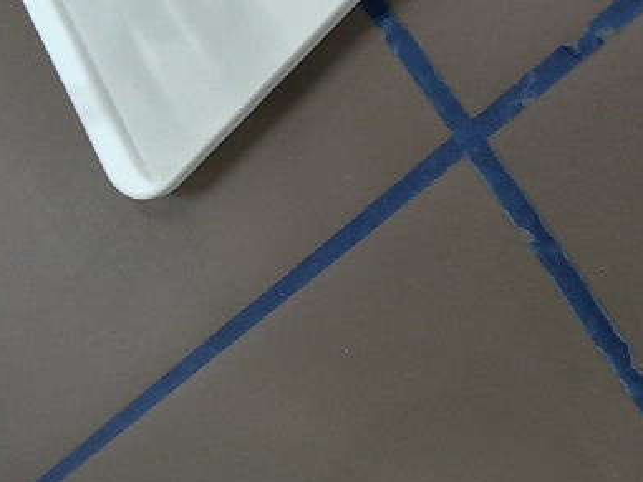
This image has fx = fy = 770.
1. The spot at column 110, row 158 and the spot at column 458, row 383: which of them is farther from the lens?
The spot at column 110, row 158.
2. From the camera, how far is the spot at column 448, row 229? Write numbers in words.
Thirty-one centimetres.
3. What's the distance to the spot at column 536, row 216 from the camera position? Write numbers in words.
Twenty-nine centimetres.
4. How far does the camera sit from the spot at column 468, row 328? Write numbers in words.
Thirty centimetres.
